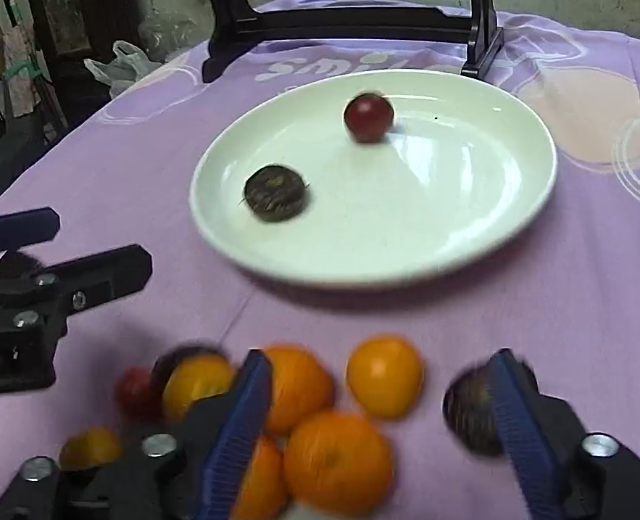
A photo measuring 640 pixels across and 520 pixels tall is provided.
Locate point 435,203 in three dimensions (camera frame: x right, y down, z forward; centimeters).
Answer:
(7.6, -3.7, 28.6)

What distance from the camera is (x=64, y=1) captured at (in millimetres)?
1281

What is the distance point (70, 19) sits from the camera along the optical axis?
1332mm

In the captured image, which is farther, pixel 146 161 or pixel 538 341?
pixel 146 161

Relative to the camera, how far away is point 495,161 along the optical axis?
0.989ft

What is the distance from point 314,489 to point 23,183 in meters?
0.494

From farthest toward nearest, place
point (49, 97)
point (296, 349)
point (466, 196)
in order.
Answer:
1. point (49, 97)
2. point (466, 196)
3. point (296, 349)

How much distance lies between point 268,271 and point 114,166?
0.286 m

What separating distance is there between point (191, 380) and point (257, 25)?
52.0 centimetres

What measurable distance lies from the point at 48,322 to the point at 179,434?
54 millimetres

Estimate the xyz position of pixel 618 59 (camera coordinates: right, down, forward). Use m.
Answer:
(0.315, -0.217, 0.366)

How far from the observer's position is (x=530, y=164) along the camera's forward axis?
275 millimetres

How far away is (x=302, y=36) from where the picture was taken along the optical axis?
518mm

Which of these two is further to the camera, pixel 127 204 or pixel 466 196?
pixel 127 204

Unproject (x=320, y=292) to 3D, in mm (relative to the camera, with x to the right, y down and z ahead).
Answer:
(0, 19, 263)

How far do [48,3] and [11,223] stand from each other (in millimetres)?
1793

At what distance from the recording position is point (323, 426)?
16.9 centimetres

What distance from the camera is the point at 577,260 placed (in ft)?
0.771

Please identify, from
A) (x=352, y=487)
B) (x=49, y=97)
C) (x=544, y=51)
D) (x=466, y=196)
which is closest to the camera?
(x=352, y=487)

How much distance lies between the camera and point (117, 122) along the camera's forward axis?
0.492 metres

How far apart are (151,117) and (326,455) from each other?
1.484ft

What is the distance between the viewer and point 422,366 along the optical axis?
0.197 meters

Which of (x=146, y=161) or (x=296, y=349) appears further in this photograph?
(x=146, y=161)
